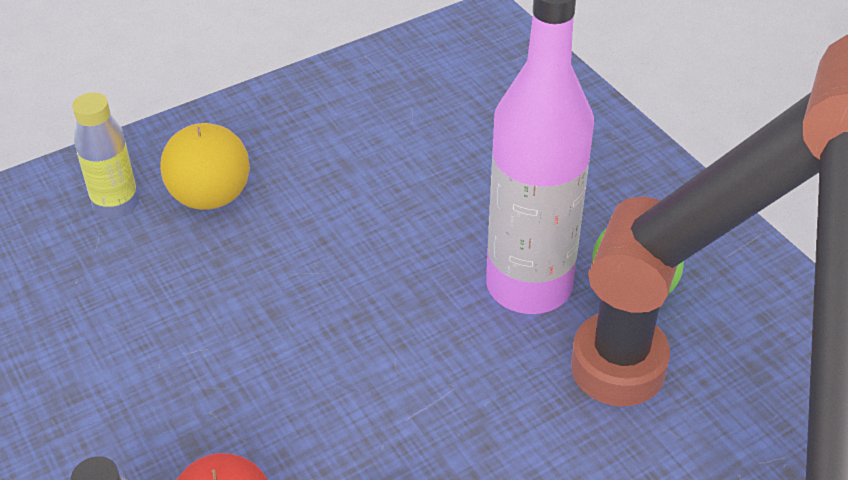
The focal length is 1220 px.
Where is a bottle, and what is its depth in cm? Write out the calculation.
Position in the image: (103, 157)
Edges: (79, 160), (126, 149)
Size in the image = √((126 − 79)² + (160 − 149)²) = 48 px
Physical size ≈ 4.1 cm
Distance = focal length × physical size / size in the image = 1220 × 4.1 / 48 = 104.2 cm
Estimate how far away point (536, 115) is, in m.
0.893
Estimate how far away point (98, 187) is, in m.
1.091
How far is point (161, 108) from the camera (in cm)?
236.8
